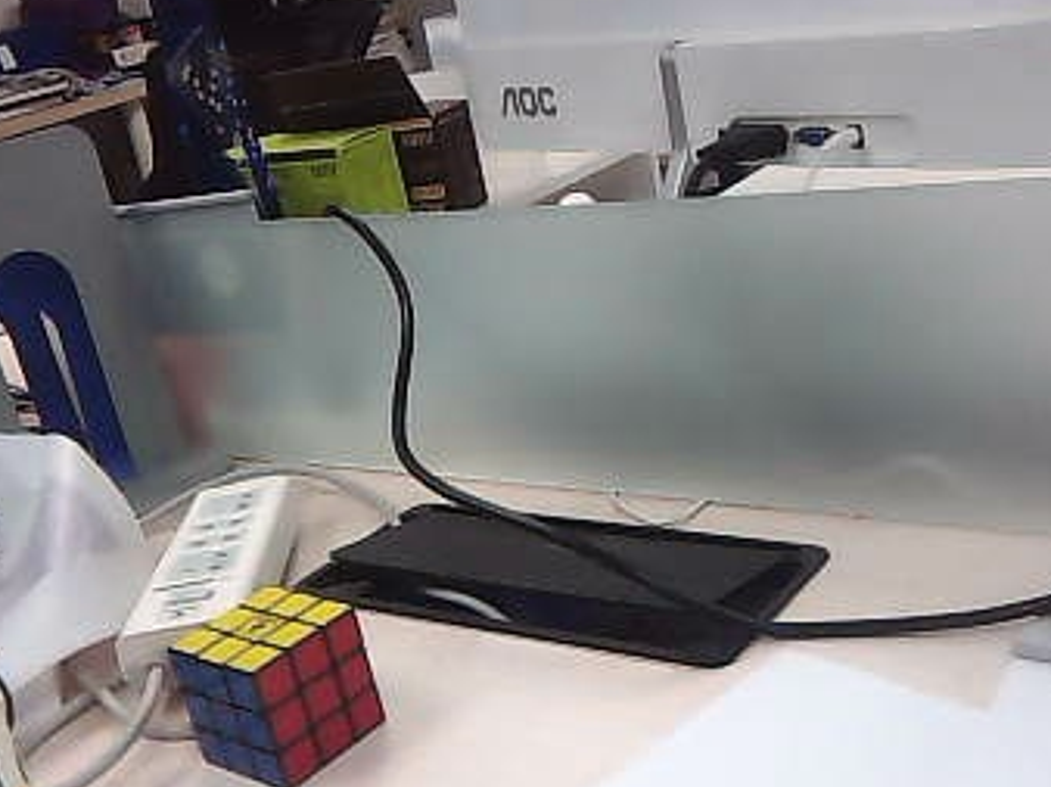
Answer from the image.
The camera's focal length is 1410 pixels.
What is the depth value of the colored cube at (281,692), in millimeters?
572 millimeters.

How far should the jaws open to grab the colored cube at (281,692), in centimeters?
I'd say 7.6 centimeters.

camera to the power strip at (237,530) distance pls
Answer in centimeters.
74.9 centimeters from the camera.

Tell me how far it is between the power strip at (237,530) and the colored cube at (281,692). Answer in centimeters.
Estimated: 19.5 centimeters.

